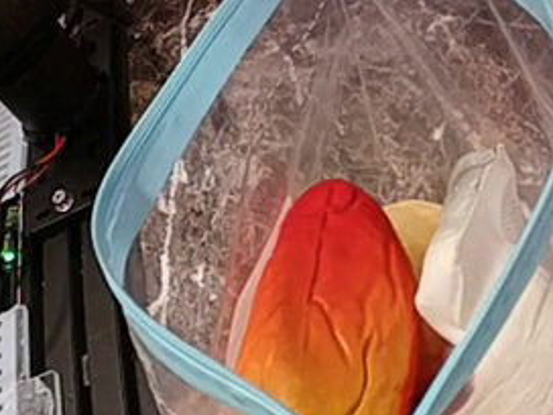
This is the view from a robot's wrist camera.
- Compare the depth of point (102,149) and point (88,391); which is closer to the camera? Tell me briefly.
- Going with point (88,391).
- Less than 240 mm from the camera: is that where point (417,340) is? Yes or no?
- Yes.
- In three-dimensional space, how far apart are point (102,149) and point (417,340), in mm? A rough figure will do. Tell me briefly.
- roughly 308 mm
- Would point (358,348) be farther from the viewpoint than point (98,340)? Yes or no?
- No.
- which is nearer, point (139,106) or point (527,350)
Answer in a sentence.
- Point (527,350) is nearer.
